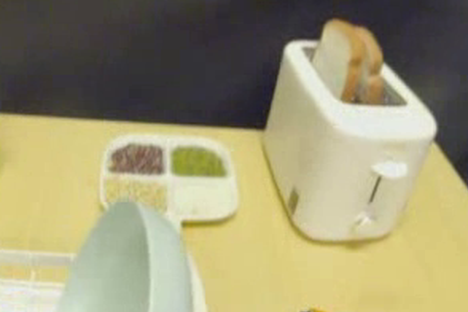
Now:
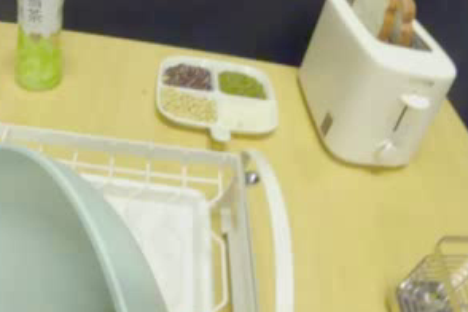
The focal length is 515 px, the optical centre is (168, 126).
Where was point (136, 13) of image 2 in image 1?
[81, 86]
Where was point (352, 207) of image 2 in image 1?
[332, 296]
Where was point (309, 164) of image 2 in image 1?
[278, 246]
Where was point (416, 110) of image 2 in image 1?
[391, 179]
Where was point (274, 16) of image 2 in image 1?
[231, 74]
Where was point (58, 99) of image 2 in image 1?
out of view
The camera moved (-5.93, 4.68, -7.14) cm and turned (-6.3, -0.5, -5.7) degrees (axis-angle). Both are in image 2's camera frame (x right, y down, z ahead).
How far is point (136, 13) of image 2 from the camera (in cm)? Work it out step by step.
Same point in image 1: (81, 86)
Lens distortion: too large to triangulate
Depth: about 83.8 cm
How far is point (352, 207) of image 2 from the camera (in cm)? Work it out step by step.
Same point in image 1: (332, 296)
Lens distortion: too large to triangulate
Depth: about 53.5 cm
